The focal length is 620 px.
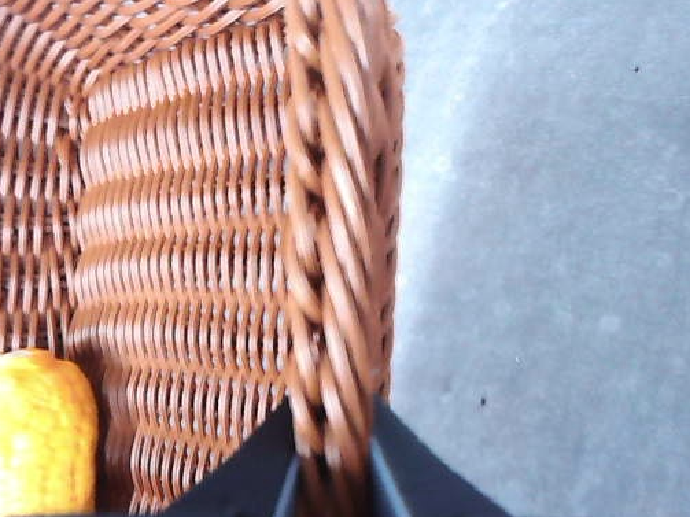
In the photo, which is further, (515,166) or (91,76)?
(515,166)

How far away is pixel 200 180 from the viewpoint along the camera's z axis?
19.9 centimetres

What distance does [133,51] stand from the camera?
8.71 inches

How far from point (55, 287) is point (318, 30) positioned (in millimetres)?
169

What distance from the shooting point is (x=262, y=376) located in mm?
173

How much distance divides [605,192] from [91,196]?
29.6 cm

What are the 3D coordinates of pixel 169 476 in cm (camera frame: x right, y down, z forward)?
(-5.3, 6.6, 18.4)

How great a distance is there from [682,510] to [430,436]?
0.438 feet

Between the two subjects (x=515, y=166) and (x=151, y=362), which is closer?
(x=151, y=362)

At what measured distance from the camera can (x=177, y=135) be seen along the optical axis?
0.21 metres

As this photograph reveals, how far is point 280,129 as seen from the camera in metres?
0.19

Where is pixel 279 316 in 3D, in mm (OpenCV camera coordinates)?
(-19, 16, 175)

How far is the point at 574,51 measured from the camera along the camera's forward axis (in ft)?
1.42

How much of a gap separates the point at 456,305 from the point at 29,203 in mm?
257

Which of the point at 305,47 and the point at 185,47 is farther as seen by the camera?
the point at 185,47

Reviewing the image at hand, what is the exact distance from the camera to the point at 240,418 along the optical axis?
174 mm

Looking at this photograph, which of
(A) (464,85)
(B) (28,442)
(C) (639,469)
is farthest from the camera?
(A) (464,85)

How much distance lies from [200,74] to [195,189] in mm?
40

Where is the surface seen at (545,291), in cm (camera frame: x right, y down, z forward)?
(12.1, 2.0, 37.4)

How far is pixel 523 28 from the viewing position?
46.0cm

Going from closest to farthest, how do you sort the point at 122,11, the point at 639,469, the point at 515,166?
the point at 122,11, the point at 639,469, the point at 515,166

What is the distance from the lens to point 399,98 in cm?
11.8

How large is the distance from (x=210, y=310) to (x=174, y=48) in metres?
0.10
